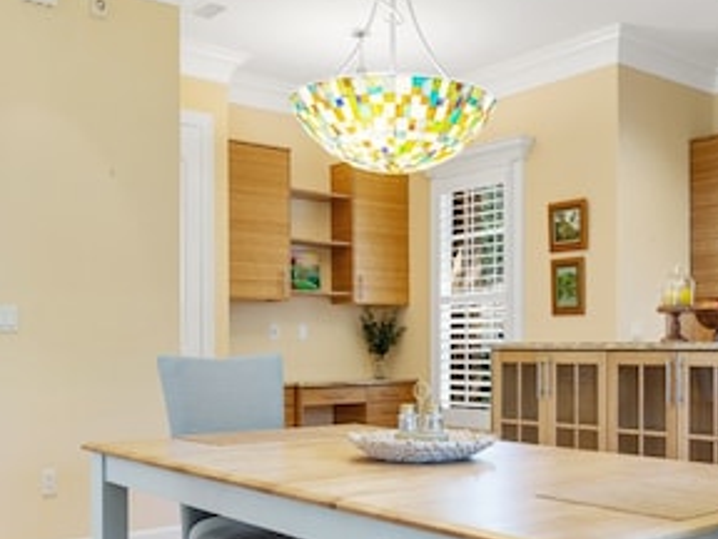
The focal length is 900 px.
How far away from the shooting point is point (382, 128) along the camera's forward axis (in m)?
2.65

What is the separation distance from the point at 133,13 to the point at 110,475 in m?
2.88

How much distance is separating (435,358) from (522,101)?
80.0 inches

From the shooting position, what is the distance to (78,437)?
14.7 ft

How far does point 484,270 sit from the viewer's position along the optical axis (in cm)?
655

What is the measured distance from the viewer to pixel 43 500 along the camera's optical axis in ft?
14.3

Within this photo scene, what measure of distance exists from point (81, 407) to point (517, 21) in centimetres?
332

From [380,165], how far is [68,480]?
2.51m

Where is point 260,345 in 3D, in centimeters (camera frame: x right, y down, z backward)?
(-70, 57, -676)

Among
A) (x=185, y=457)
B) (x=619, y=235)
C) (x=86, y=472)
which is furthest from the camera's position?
(x=619, y=235)

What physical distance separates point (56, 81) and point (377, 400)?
3323mm

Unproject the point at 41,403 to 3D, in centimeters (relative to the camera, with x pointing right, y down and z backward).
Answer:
(-145, 63, -437)

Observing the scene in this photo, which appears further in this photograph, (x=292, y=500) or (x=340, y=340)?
(x=340, y=340)

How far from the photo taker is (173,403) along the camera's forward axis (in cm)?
302

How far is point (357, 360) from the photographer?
729cm

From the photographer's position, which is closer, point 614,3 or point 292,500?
point 292,500

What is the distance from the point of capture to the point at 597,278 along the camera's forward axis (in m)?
5.61

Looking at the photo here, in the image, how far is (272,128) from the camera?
23.0 ft

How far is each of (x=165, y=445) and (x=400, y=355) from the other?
15.6 ft

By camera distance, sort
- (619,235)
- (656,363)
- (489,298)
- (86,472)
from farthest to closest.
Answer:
(489,298), (619,235), (86,472), (656,363)

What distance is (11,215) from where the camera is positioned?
4372mm

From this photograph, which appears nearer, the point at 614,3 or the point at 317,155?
the point at 614,3

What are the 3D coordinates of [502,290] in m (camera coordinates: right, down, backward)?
(1.04, 0.16, -6.36)
